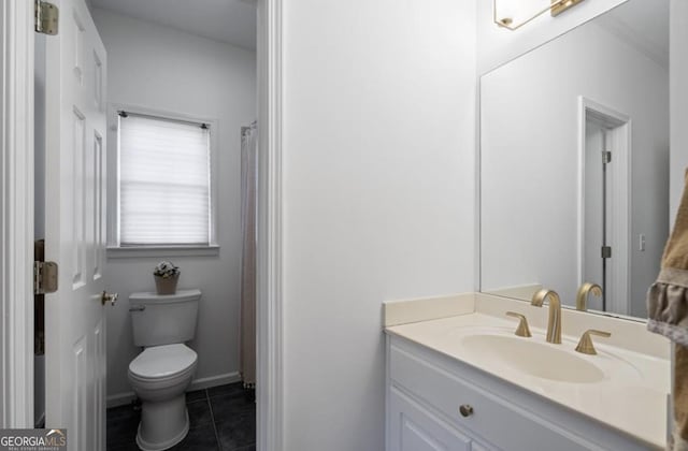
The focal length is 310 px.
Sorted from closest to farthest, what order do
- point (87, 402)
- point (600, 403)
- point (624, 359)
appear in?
point (600, 403) < point (624, 359) < point (87, 402)

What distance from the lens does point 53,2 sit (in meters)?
0.87

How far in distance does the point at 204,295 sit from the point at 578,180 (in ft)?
7.86

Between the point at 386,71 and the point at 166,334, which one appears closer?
the point at 386,71

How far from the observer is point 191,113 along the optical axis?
7.61 ft

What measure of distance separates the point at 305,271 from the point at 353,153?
49cm

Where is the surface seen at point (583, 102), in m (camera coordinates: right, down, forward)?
(0.94, -0.48, 1.22)

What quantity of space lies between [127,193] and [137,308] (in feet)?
2.61

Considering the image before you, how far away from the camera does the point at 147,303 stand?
2.03 m

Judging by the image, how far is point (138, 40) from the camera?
217 cm

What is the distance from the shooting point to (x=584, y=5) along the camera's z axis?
1.16m

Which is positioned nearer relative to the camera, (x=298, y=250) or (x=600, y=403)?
(x=600, y=403)

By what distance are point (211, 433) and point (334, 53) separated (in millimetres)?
2123

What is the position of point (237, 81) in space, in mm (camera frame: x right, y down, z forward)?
(-859, -1161, 2482)

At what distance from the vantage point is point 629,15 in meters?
1.05

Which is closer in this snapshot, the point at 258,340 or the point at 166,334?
the point at 258,340

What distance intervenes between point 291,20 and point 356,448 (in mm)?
1625

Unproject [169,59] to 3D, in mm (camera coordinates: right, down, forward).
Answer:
(-1274, -1211, 2256)

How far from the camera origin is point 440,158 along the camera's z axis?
4.75ft

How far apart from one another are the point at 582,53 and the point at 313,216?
3.97 ft

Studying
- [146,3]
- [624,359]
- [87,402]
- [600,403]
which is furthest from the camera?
[146,3]

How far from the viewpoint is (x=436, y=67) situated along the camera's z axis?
4.68 feet

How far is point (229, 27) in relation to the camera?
2.25m
